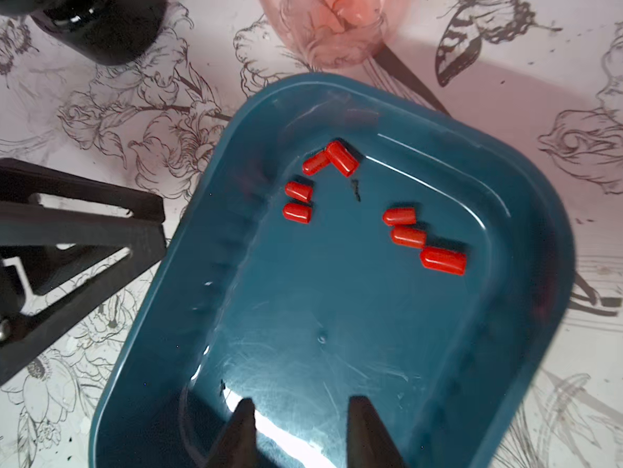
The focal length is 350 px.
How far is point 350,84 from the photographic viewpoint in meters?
0.161

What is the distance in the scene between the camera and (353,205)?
0.725 feet

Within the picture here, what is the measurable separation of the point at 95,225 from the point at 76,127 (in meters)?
0.210

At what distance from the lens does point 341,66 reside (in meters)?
0.232

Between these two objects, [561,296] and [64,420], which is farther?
[64,420]

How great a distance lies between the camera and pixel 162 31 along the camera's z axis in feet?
0.898

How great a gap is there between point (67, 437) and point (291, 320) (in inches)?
8.17

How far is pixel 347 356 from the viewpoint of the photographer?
0.219 metres

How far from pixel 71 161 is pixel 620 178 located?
0.381 m

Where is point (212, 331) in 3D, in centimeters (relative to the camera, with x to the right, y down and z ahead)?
(-6.7, 6.0, 24.1)

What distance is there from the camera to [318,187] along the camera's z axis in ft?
0.746

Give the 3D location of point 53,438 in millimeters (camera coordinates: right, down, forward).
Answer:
(-203, 149, 282)

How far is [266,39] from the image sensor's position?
0.248 meters

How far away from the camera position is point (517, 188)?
153 mm

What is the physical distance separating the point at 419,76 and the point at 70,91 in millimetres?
289

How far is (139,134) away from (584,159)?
0.974 ft

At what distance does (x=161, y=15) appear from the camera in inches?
10.74

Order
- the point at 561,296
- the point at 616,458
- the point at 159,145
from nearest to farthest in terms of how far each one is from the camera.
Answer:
the point at 561,296
the point at 616,458
the point at 159,145

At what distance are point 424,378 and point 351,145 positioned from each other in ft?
0.439

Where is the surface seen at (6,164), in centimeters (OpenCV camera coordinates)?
(-14.4, -3.1, 16.1)

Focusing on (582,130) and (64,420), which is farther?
(64,420)

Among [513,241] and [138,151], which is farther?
[138,151]

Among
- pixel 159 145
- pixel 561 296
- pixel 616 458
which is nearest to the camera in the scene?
pixel 561 296
